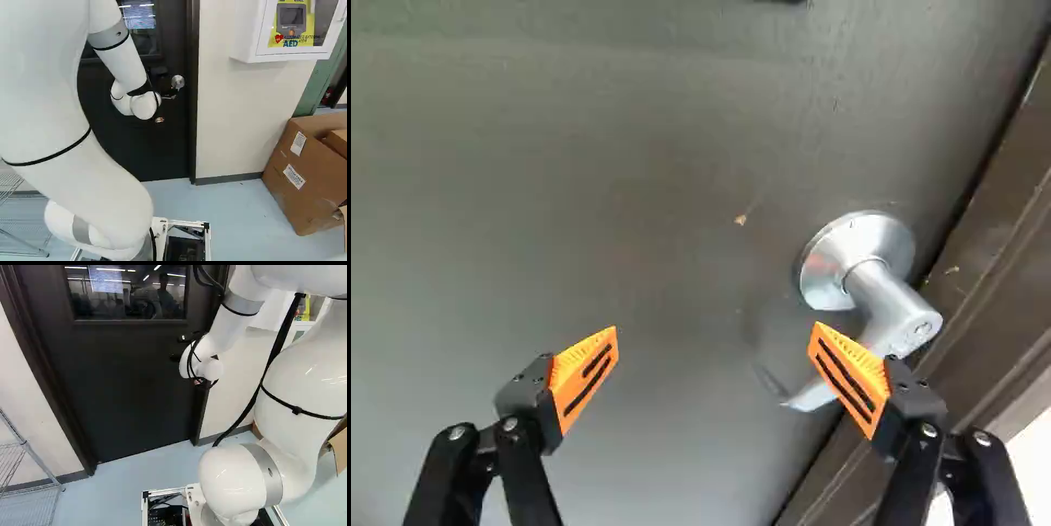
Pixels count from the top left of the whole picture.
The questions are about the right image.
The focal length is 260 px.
is the point at [932, 449] further away than 0.075 meters from cam
[a] No
[b] Yes
[b]
What's the depth of the silver lever handle at [886, 307] in this frame?
[a] 0.221 meters
[b] 0.153 meters
[b]
Distance of the point at [825, 70] from the lens?
[a] 0.092 meters
[b] 0.062 meters
[c] 0.136 meters
[c]
Depth of the point at [667, 312] from the viewer?
[a] 0.490 meters
[b] 0.320 meters
[c] 0.209 meters
[c]
Do you think the point at [593, 266] or the point at [799, 166] is closer to the camera?
[a] the point at [593, 266]
[b] the point at [799, 166]
[b]
I want to know how far the point at [516, 321] is from the camera.
[a] 0.102 meters
[b] 0.026 meters
[c] 0.203 meters
[d] 0.052 meters
[c]
What's the length of the vector from the point at [516, 321] to the point at [825, 70]?
[a] 0.264 meters
[b] 0.530 meters
[c] 0.065 meters
[d] 0.131 meters
[a]
Estimate depth: the point at [969, 292].
[a] 0.171 meters
[b] 0.246 meters
[a]
